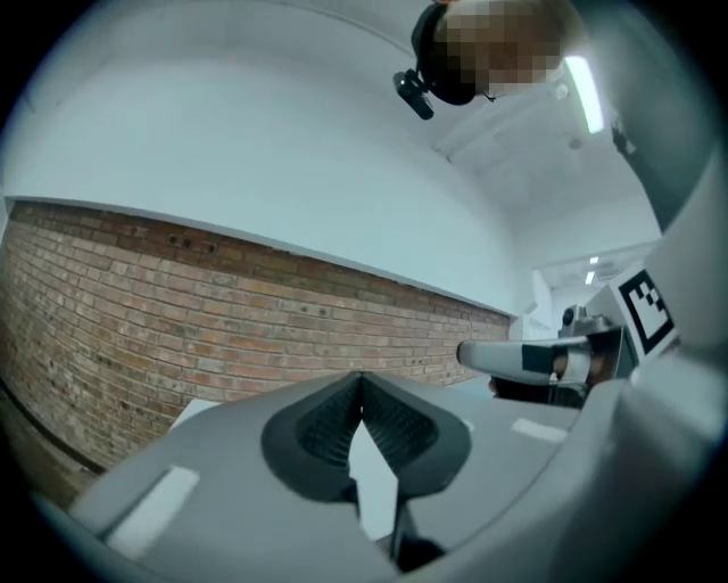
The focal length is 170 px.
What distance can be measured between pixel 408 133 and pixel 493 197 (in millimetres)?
1511

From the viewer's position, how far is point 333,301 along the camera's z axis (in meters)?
0.761

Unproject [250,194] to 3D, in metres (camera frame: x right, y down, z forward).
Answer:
(-0.410, -0.351, 0.509)

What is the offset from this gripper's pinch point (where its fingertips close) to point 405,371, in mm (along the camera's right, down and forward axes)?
(229, 409, 798)

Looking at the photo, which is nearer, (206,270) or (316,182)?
(206,270)

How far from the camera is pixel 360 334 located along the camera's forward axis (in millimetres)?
803

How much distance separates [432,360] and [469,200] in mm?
1406

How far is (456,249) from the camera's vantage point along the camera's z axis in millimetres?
1074

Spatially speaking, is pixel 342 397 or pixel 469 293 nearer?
pixel 342 397

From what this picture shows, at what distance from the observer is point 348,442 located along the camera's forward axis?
0.087 m

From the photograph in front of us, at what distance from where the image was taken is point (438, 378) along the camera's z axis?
1.034 meters

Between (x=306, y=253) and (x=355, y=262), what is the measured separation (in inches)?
7.80

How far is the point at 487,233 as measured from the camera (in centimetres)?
141.6

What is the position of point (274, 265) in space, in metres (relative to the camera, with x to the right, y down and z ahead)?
(-0.365, -0.102, 0.654)

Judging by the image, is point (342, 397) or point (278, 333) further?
point (278, 333)

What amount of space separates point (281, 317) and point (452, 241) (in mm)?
1102

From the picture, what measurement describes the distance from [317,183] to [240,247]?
41.2 cm

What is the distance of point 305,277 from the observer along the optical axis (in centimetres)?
71.1

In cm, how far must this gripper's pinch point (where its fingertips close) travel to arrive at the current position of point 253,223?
62.6

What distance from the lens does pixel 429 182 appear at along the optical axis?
1034 mm

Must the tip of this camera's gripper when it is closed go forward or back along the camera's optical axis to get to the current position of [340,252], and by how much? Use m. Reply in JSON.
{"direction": "forward", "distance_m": 0.548}

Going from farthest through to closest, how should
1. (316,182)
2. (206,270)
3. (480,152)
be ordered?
(480,152) → (316,182) → (206,270)

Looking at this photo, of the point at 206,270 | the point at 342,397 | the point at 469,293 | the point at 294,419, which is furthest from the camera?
the point at 469,293

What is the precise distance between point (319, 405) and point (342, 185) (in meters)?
0.825

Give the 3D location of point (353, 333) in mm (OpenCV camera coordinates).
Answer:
(-49, 199, 788)

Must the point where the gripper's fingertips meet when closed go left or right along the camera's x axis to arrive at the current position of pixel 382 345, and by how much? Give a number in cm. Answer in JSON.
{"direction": "right", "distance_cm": 9.0}

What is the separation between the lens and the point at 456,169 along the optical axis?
132.1 cm
